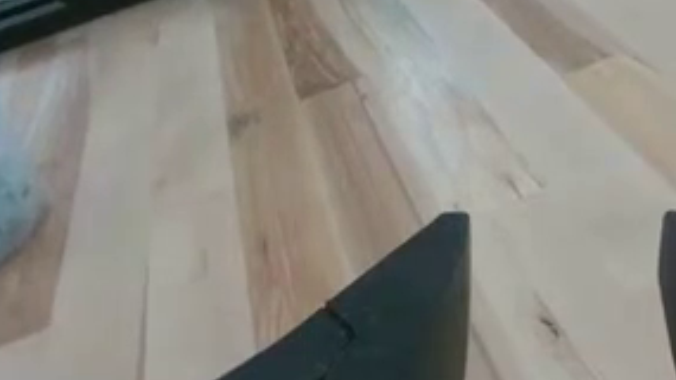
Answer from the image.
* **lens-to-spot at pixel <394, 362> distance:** 6.6 cm
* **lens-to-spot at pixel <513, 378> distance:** 26.6 cm
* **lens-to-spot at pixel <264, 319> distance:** 33.0 cm
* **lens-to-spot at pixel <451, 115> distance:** 39.9 cm
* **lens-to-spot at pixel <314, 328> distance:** 7.4 cm
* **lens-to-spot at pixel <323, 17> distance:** 55.9 cm
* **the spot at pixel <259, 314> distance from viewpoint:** 33.3 cm
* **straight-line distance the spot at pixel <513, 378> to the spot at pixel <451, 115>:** 16.9 cm
